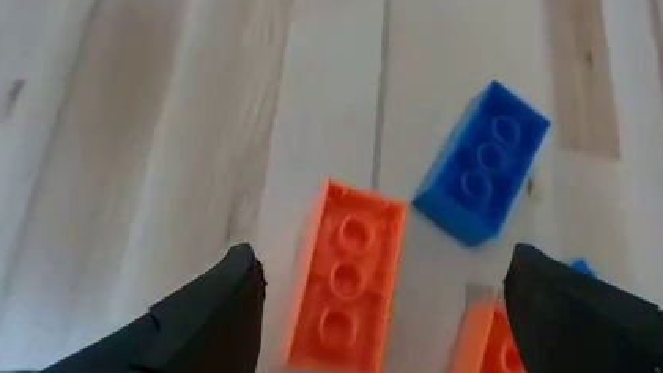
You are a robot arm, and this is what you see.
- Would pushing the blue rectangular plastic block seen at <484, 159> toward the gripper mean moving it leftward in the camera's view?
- yes
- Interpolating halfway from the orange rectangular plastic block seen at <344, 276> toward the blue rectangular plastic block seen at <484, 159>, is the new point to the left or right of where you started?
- right
